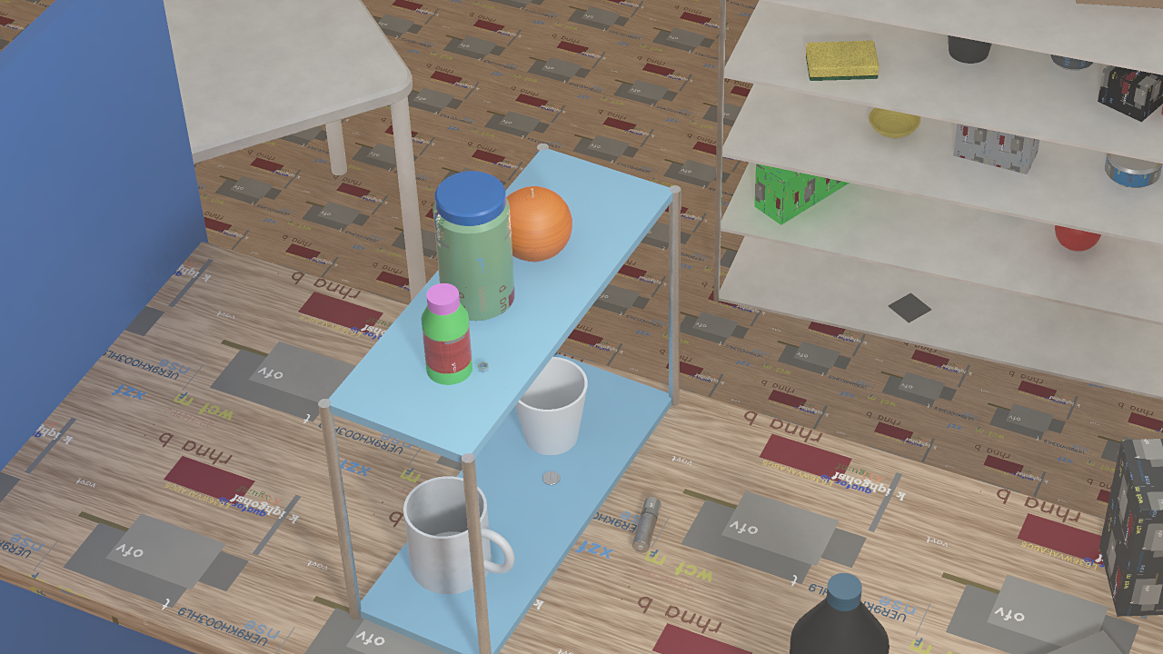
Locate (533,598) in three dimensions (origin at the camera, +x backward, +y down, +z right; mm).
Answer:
(-2340, 283, -50)

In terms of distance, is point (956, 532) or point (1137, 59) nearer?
point (956, 532)

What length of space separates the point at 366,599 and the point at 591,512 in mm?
261

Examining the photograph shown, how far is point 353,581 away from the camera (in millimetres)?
2293

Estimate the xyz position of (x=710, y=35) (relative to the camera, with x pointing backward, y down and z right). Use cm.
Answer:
(-428.9, -55.7, 24.6)

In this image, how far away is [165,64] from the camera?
2580 millimetres

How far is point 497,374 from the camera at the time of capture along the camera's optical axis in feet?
7.03

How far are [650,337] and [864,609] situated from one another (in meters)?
1.74

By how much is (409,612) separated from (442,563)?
2.60 inches

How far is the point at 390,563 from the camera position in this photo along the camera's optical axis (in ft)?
7.79

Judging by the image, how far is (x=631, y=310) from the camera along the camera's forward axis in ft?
12.27

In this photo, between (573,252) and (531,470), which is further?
(531,470)

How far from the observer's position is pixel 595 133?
408.3 cm

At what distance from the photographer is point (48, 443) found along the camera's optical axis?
2.53m

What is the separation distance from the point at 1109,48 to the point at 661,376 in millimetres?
895

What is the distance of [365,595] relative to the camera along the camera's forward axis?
2.34 m

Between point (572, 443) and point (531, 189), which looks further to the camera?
point (572, 443)
